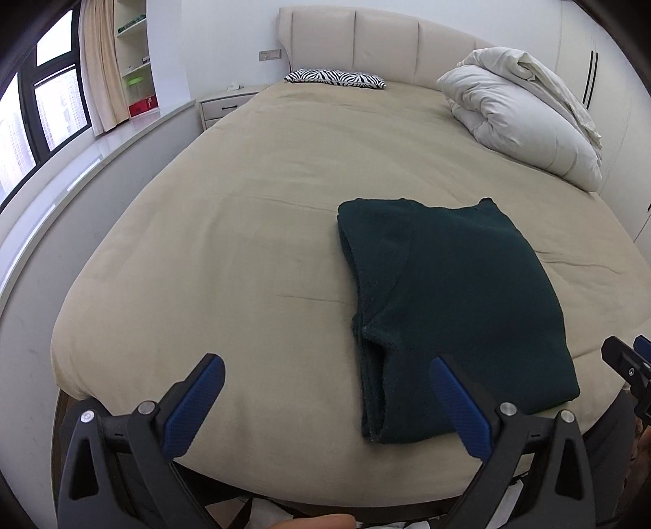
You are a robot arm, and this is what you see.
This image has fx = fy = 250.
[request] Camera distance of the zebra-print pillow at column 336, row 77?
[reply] around 111.1 centimetres
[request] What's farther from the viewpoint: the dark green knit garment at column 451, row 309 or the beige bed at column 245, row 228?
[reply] the beige bed
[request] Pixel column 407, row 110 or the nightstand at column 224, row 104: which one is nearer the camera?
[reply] pixel column 407, row 110
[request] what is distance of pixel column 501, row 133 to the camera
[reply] around 48.9 centimetres
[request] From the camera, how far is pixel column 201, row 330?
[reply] around 18.6 centimetres
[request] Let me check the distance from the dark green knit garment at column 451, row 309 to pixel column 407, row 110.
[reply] around 92.6 centimetres
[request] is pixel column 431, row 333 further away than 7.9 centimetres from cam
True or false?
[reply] true
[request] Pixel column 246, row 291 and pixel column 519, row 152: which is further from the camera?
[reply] pixel column 519, row 152
